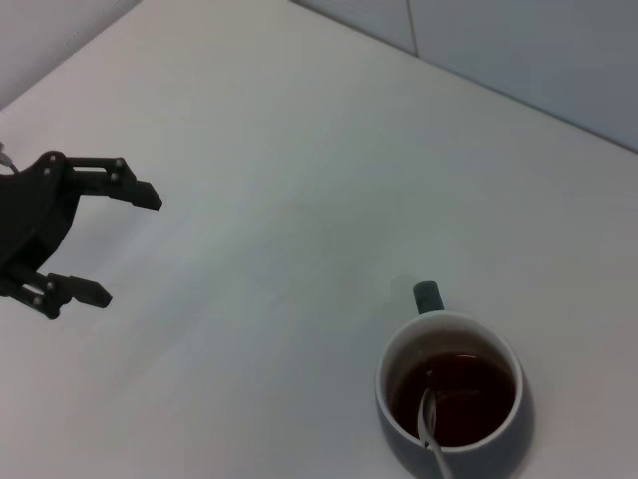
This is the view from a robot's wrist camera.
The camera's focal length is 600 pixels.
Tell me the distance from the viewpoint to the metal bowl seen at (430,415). 38.3 cm
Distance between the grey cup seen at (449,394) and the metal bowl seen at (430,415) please 1.9 cm
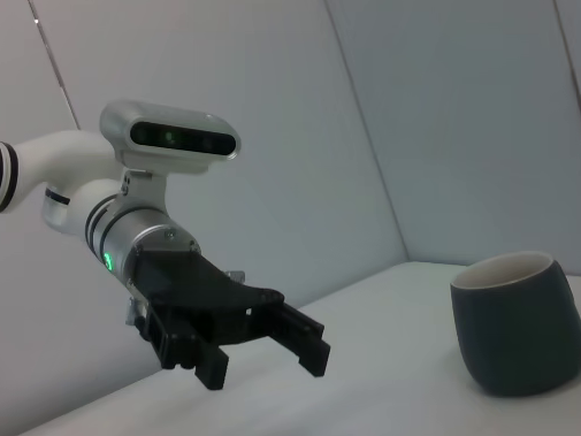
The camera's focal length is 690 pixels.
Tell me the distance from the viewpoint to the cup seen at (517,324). 49.5 cm
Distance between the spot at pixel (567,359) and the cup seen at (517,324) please 4.5 cm
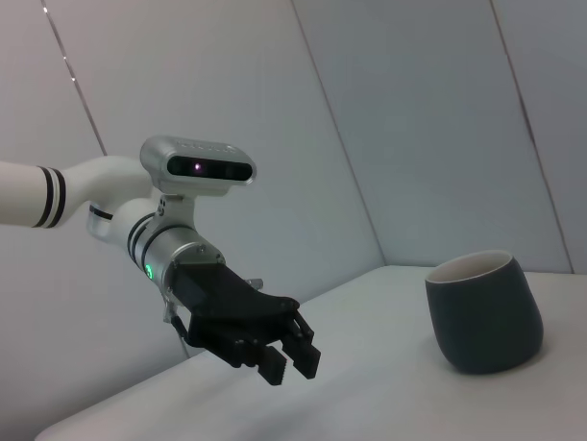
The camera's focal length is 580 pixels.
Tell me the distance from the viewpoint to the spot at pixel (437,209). 83.8 cm
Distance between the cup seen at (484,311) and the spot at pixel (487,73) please 30.7 cm
